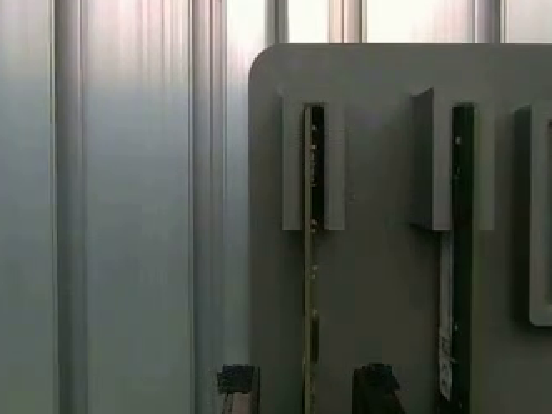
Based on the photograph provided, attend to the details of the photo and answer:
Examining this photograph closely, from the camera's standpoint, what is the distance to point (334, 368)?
7.18 inches

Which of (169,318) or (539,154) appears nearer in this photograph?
(539,154)

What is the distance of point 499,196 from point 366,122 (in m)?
0.041

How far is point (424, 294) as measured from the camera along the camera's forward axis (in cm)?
18.1

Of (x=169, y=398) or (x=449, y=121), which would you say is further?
(x=169, y=398)

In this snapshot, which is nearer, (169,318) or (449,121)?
(449,121)

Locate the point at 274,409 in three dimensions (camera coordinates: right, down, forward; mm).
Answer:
(0, 56, 184)

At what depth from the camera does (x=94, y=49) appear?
0.615 feet

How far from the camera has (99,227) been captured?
0.622 ft

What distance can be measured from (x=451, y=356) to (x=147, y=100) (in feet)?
0.355

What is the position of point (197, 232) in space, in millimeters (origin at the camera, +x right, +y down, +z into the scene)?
(-23, 7, 190)

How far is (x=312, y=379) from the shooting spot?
0.174 meters

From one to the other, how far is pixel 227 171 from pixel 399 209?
0.162 ft

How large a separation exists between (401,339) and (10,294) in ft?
0.368

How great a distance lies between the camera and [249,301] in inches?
7.42

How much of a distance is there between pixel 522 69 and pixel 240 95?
78 mm

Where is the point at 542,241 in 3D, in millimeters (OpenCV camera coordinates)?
(69, 9, 170)

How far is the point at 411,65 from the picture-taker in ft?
0.588

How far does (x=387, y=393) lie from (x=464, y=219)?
4.9 centimetres

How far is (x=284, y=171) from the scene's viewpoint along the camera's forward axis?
16.0 cm

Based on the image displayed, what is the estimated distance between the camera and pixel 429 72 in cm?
17.9
